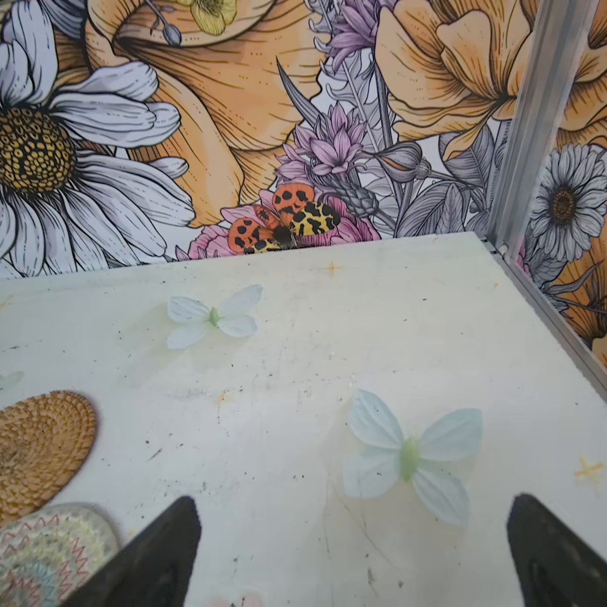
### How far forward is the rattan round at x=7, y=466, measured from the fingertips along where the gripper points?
11.8 cm

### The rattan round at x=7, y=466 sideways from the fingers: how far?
25.0 cm to the left

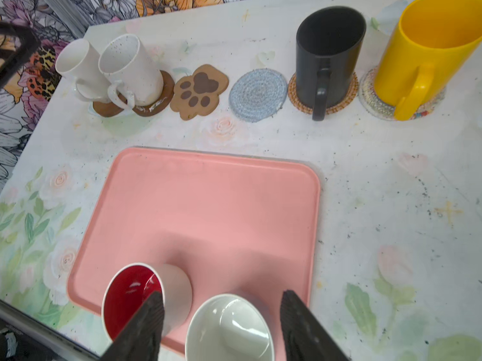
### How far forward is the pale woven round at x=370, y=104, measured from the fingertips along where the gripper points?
27.3 cm

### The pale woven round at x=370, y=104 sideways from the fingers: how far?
22.7 cm to the right

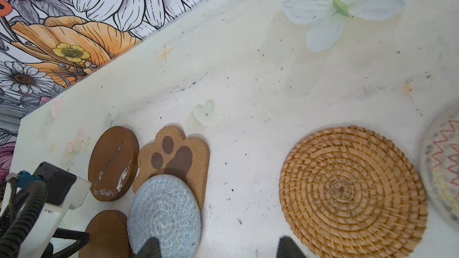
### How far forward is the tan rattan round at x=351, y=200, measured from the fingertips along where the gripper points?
7.5 cm

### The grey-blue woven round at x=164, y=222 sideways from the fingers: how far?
6.1 cm to the left

